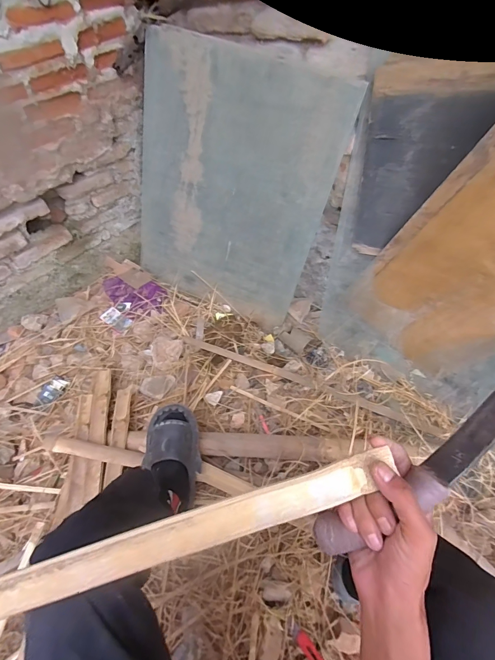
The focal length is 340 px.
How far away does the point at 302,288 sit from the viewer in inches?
49.29

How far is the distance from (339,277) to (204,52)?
2.356 ft

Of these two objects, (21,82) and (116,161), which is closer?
(21,82)

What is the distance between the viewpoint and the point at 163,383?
1065 mm

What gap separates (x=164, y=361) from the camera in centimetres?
111.9

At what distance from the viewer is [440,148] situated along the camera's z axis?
725 mm

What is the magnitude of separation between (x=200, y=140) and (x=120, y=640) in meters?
1.12

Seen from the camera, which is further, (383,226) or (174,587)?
(383,226)

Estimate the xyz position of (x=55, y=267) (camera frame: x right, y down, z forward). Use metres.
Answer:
(-0.707, -0.229, 1.256)

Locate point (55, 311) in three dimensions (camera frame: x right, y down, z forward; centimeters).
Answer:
(-69.7, -6.6, 124.3)

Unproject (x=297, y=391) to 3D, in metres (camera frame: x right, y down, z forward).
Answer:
(0.156, 0.191, 1.063)

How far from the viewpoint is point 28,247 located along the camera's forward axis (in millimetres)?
1160

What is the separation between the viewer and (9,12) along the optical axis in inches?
32.67

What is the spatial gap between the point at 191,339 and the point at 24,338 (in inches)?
22.99

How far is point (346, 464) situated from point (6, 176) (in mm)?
1203

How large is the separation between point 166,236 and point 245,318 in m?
0.42

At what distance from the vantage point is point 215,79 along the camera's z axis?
919mm

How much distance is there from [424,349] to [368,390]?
0.669ft

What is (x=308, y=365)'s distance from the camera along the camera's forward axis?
43.17 inches

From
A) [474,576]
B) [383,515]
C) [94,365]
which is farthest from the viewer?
[94,365]

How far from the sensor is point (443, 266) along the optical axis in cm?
83.5

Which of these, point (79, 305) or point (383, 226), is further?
point (79, 305)

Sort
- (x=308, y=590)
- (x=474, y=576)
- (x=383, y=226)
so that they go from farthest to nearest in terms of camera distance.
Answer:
(x=383, y=226) → (x=308, y=590) → (x=474, y=576)
